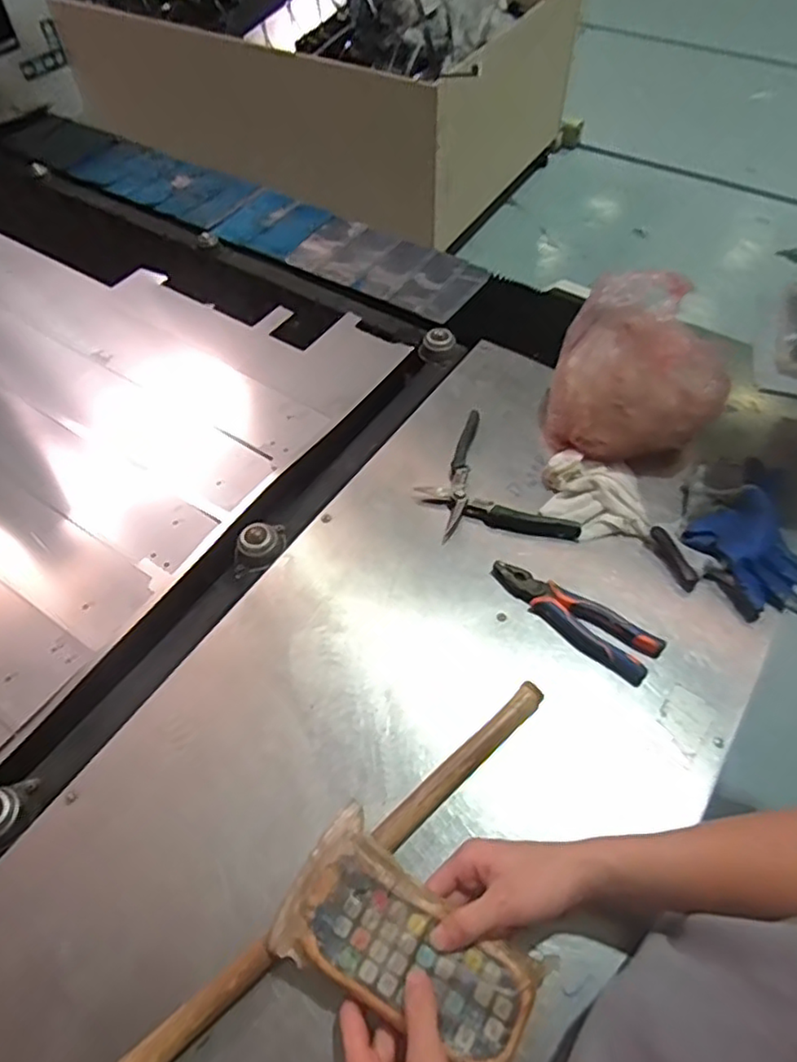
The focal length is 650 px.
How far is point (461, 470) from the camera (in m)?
0.804
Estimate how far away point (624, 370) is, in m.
0.742
